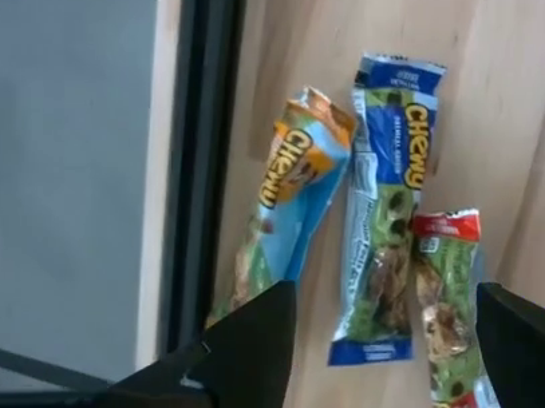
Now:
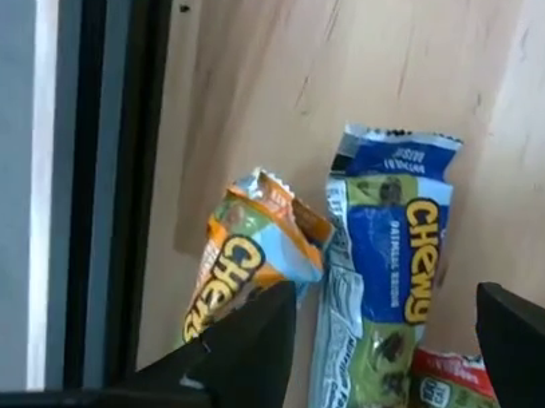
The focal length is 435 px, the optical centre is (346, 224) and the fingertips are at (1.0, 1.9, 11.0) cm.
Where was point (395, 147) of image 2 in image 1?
[398, 69]
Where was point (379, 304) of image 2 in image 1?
[387, 171]
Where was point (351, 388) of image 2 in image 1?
[370, 238]
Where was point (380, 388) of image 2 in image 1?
[390, 232]
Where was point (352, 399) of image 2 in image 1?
[372, 244]
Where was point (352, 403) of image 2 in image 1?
[371, 247]
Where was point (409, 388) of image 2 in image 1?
[411, 240]
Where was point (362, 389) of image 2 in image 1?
[377, 233]
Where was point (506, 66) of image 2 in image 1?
[474, 15]
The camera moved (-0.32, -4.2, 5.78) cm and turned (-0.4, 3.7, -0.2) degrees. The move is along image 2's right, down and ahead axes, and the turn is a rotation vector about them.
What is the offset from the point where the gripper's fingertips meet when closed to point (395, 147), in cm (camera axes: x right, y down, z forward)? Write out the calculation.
Same point in image 1: (398, 69)
Lens distortion: small
With the camera's turn undone = (398, 69) rotated by (0.4, -3.7, 0.2) degrees = (370, 67)
Parallax in y = 67 - 147 = -80 px
Pixels from centre = 67 - 224 = -157 px
Depth = (focal length * move down - pixels from centre * move ahead) / parallax = (435 * (-4.2) - (-157) * 5.78) / (-80) = (-1827 - (-907.46)) / (-80) = -919.54 / (-80) = 11.5 cm
Right of the camera = (x - centre x) * depth / focal length = (395 - 346) * 11.5 / 435 = 1.3 cm
Down from the camera = (y - centre y) * depth / focal length = (147 - 224) * 11.5 / 435 = -2.0 cm
Offset = (right, down, depth) - fingertips = (1.3, -2.0, 11.5) - (1.0, 1.9, 11.0) = (0.3, -3.9, 0.5) cm
Is that point where the fingertips would close? no
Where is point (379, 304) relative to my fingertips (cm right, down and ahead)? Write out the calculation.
Same point in image 1: (387, 171)
Lens distortion: small
With the camera's turn undone = (387, 171) rotated by (0.4, -3.7, 0.2) degrees = (359, 168)
Parallax in y = 168 - 304 = -136 px
Pixels from centre = 168 - 224 = -56 px
Depth = (focal length * move down - pixels from centre * move ahead) / parallax = (435 * (-4.2) - (-56) * 5.78) / (-136) = (-1827 - (-323.68)) / (-136) = -1503.32 / (-136) = 11.1 cm
Right of the camera = (x - centre x) * depth / focal length = (379 - 346) * 11.1 / 435 = 0.8 cm
Down from the camera = (y - centre y) * depth / focal length = (304 - 224) * 11.1 / 435 = 2.0 cm
Offset = (right, down, depth) - fingertips = (0.8, 2.0, 11.1) - (1.0, 1.9, 11.0) = (-0.2, 0.1, 0.1) cm
Is that point where the fingertips would close? yes
